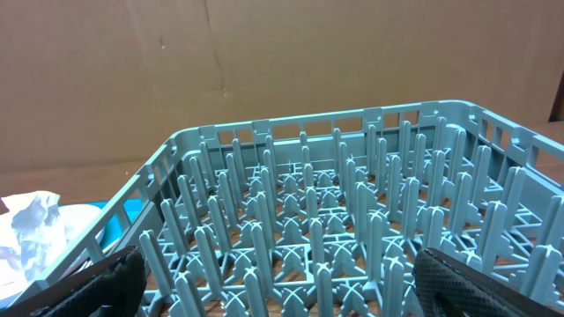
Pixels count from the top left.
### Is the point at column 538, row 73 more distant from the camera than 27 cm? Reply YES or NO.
YES

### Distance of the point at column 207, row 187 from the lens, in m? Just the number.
0.484

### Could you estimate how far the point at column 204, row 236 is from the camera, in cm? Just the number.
25.8

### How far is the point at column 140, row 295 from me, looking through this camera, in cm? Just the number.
9.3

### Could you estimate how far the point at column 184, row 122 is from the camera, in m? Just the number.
0.623

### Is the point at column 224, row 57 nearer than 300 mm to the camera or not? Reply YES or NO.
NO

